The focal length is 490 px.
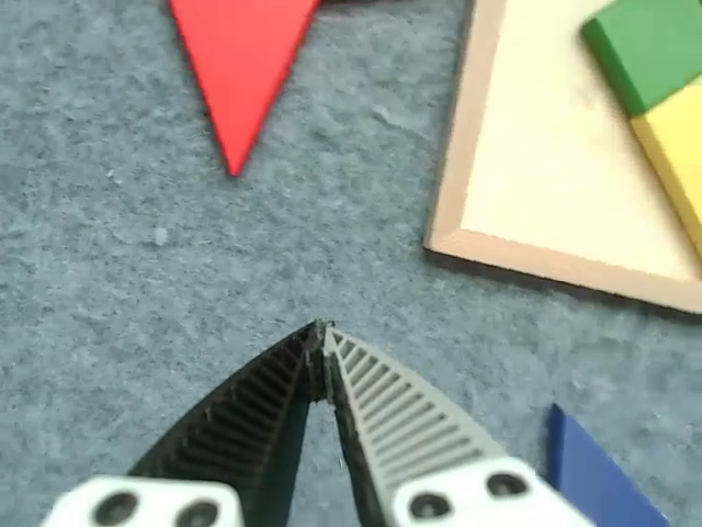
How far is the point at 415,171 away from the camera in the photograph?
0.567 ft

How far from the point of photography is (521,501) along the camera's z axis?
0.232ft

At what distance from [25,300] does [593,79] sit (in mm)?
208

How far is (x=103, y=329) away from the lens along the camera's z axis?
0.566ft

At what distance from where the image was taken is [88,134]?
0.166m

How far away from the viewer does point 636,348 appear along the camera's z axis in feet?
0.602

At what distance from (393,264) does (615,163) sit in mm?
85

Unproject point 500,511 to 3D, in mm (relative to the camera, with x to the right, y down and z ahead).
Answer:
(21, 34, 69)

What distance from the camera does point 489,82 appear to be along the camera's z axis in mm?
167

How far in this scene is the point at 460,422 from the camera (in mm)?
91

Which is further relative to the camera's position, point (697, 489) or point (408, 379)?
point (697, 489)

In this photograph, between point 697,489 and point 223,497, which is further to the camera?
point 697,489

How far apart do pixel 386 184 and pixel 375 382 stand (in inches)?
3.39

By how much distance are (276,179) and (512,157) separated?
8.1 centimetres

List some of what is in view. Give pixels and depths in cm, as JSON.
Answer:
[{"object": "red triangle", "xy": [244, 56], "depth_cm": 15.7}]

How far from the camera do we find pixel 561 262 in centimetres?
17.0

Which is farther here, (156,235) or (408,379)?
(156,235)

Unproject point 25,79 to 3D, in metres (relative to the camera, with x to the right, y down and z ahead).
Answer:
(-0.107, -0.061, 0.163)
